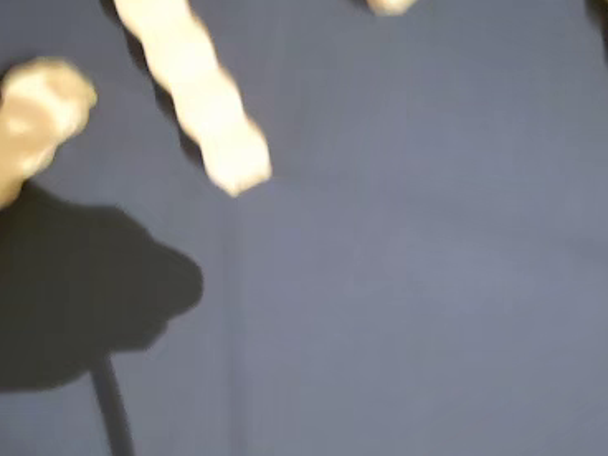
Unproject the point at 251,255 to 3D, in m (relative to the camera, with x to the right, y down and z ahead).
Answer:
(-0.013, 0.007, 0.144)

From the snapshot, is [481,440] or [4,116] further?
[481,440]

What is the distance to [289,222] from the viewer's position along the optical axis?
0.470 ft

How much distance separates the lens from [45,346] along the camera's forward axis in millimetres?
139

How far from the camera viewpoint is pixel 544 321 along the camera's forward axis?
158mm

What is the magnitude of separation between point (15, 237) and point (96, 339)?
3.2 centimetres

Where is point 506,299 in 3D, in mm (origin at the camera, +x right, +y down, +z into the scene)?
(53, 19, 155)

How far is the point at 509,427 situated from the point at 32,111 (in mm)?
146

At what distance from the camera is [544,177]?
0.150 m

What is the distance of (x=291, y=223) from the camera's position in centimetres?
14.4

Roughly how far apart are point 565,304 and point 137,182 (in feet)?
0.379

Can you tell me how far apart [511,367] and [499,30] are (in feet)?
0.280

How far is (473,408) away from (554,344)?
0.091ft

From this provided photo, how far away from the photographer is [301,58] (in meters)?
0.137

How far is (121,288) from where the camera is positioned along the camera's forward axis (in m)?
0.140

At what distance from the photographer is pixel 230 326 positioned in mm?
146

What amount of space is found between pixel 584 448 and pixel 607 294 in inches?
1.79

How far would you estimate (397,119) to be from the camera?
14.3 cm

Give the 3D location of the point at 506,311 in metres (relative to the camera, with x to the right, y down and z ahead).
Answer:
(0.053, 0.022, 0.156)
